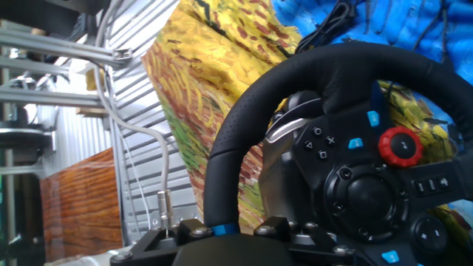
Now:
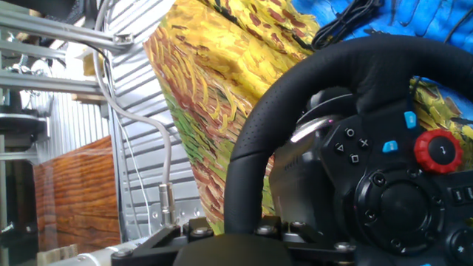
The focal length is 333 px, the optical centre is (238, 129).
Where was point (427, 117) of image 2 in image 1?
[402, 118]
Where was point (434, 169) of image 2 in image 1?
[397, 163]
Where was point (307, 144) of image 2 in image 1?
[286, 145]
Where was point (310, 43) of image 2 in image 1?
[293, 52]
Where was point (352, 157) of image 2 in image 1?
[321, 153]
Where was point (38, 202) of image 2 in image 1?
[45, 215]
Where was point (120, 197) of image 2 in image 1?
[122, 206]
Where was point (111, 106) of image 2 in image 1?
[113, 118]
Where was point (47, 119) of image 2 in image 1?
[53, 133]
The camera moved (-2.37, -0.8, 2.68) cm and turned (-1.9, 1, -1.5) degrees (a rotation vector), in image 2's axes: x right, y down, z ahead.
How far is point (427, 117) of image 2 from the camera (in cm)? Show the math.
Same point in image 1: (402, 118)
Lens distortion: small
With the camera's turn undone = (402, 118) rotated by (1.9, -1, 1.5) degrees = (395, 111)
Shift in x = 395 − 427 = -32 px
Pixels from centre = 395 − 238 = 157 px
Depth = (focal length × move right − pixels from centre × move ahead) / shift = (333 × (-2.37) − 157 × 2.68) / (-32) = (-789.21 − 420.76) / (-32) = -1209.97 / (-32) = 37.8 cm
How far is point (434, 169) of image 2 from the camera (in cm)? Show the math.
Same point in image 1: (397, 163)
Lens distortion: small
With the camera's turn undone = (397, 163) rotated by (1.9, -1, 1.5) degrees = (389, 156)
Shift in x = 389 − 434 = -45 px
Pixels from centre = 389 − 238 = 151 px
Depth = (focal length × move right − pixels from centre × move ahead) / shift = (333 × (-2.37) − 151 × 2.68) / (-45) = (-789.21 − 404.68) / (-45) = -1193.89 / (-45) = 26.5 cm
